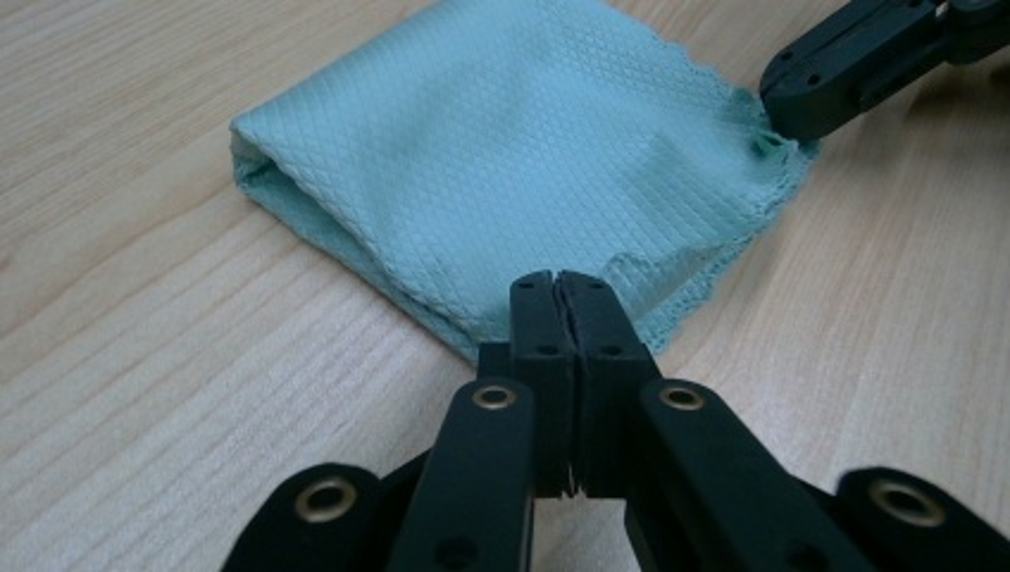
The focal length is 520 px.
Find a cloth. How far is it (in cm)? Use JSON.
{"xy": [518, 141], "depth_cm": 13.4}
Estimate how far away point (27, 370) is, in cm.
10.6
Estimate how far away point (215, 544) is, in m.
0.094
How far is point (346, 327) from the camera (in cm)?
11.8
